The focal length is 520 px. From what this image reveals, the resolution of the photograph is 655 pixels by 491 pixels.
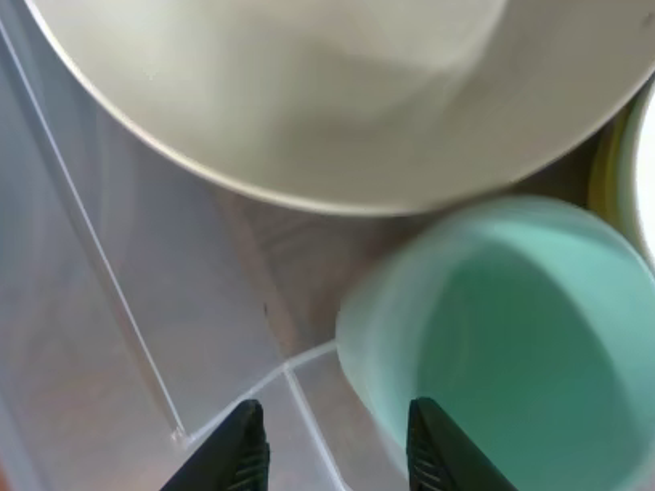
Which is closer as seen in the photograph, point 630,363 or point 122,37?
point 630,363

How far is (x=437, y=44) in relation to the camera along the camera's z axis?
0.638ft

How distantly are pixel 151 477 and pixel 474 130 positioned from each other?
0.197 metres

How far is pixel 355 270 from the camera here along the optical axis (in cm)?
21.8

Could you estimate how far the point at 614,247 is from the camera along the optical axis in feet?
0.447

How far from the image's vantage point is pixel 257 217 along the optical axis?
0.222 m

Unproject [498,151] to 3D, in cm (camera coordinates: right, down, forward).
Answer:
(5.1, -2.8, 15.5)

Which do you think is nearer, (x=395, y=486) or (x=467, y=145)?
(x=467, y=145)

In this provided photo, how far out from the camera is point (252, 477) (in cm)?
8.3

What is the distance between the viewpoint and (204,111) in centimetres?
18.1

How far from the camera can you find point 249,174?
0.507ft

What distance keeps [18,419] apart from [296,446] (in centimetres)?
12.6

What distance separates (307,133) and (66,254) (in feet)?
0.397

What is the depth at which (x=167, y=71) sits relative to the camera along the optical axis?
175 millimetres

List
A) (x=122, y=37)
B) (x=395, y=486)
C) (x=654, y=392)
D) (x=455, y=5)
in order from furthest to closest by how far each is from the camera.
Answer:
(x=395, y=486) > (x=455, y=5) > (x=122, y=37) > (x=654, y=392)

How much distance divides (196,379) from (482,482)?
0.182 meters

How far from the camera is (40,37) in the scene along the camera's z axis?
0.752 ft

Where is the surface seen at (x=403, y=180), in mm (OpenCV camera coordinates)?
(23, -20, 160)

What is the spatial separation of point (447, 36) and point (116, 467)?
22.7 cm

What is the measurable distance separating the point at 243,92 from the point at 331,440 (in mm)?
146

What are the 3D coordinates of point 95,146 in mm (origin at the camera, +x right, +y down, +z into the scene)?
(-100, -43, 228)

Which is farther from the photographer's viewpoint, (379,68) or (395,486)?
(395,486)

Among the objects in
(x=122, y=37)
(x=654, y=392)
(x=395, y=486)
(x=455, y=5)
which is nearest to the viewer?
(x=654, y=392)
